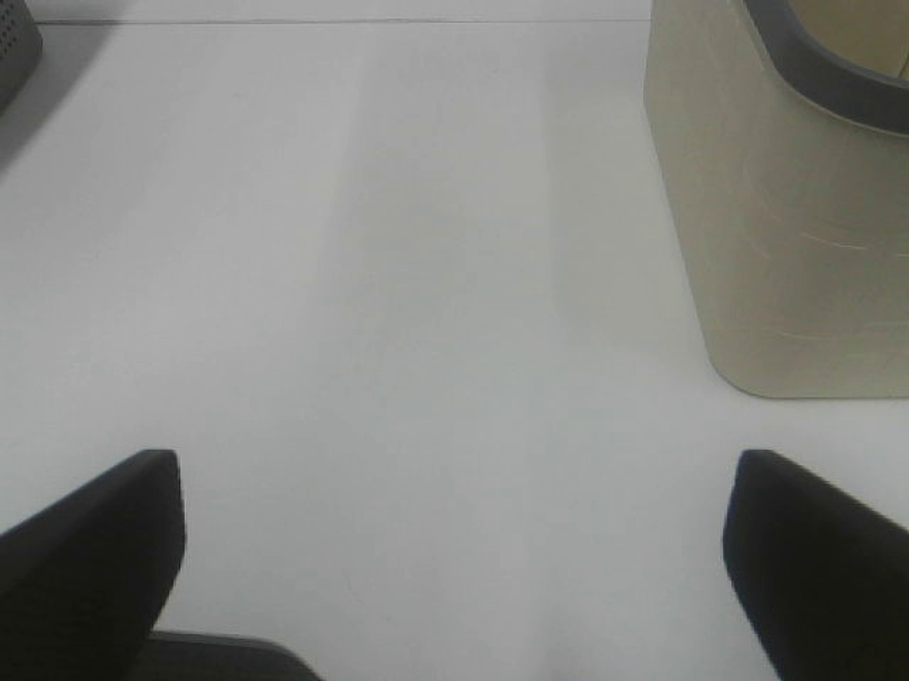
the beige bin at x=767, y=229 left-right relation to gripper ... Right.
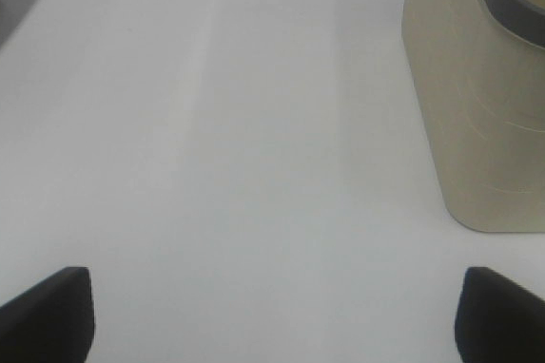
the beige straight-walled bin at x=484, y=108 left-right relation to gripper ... Right.
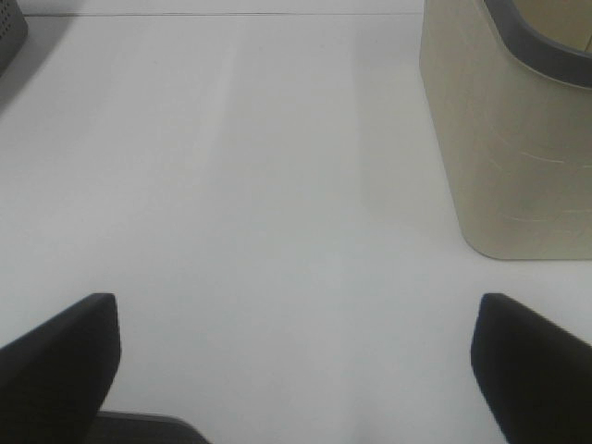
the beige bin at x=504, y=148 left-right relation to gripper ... Right.
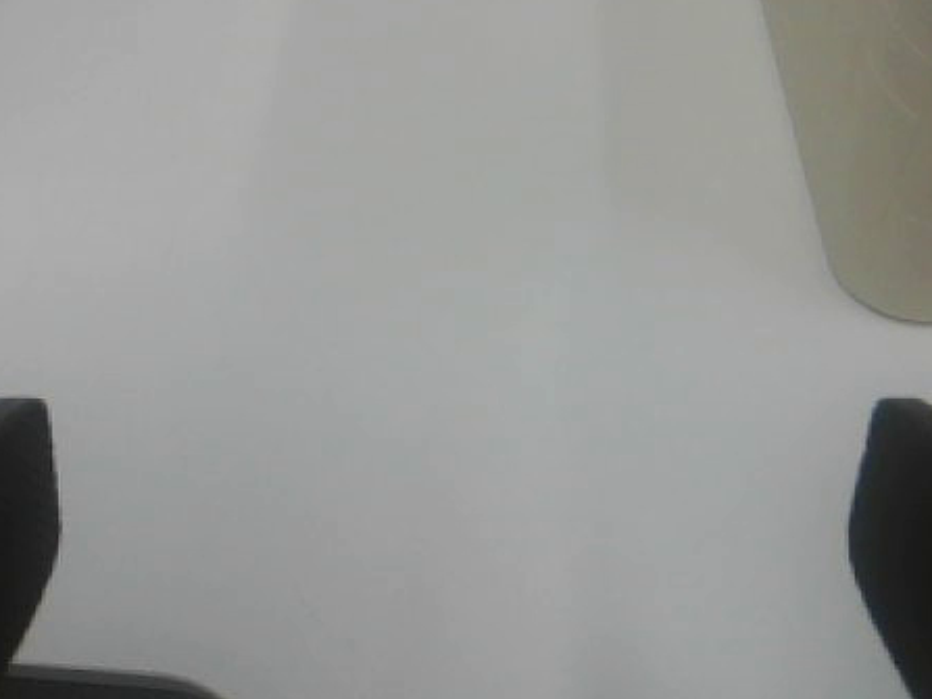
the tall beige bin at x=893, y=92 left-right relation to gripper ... Right.
